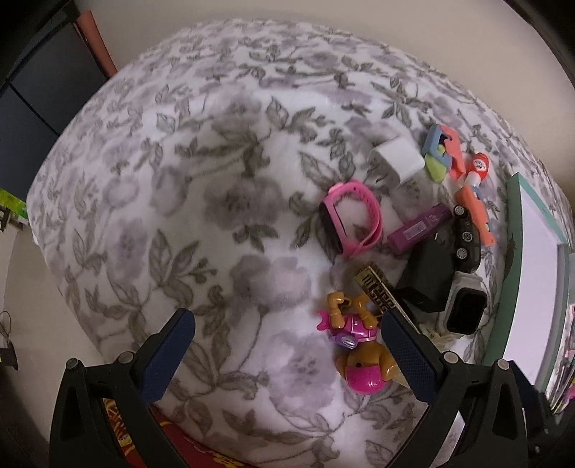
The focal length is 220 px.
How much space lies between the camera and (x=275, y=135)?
0.21 m

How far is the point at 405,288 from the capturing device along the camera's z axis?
15.0cm

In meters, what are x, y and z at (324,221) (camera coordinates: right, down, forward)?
(0.032, -0.021, 0.181)

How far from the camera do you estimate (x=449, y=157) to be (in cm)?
18.5

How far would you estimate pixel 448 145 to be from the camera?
18.7 cm

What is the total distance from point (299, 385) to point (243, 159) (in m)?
0.21

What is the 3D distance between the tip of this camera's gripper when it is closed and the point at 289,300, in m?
0.04

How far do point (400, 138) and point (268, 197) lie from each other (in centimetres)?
14.5

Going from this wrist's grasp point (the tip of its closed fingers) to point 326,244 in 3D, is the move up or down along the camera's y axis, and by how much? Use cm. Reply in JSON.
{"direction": "up", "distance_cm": 3.7}

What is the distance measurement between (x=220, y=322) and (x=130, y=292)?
0.10 meters

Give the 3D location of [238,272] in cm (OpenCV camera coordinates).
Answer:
(-3.9, 2.1, 17.7)

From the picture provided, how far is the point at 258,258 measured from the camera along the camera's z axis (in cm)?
17.9

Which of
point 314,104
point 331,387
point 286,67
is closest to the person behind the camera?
point 331,387

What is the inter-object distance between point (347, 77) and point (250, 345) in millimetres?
350

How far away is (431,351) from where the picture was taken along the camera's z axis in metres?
0.07

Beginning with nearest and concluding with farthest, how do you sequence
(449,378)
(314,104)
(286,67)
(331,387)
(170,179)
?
(449,378) < (331,387) < (170,179) < (314,104) < (286,67)

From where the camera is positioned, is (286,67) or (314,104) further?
(286,67)

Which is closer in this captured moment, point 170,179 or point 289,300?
point 289,300

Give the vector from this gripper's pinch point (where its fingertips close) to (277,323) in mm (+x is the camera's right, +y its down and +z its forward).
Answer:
(-7, 25, 36)

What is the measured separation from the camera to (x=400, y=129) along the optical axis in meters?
0.21

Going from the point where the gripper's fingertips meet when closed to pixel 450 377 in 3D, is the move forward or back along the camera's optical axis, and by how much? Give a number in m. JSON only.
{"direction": "back", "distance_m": 0.080}

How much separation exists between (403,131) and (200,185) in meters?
0.24

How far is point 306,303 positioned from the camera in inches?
6.67

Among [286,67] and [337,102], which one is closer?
[337,102]

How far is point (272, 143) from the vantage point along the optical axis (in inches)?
8.18

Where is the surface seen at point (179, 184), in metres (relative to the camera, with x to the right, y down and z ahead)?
(-0.108, -0.063, 0.199)

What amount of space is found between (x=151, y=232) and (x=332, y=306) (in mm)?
177
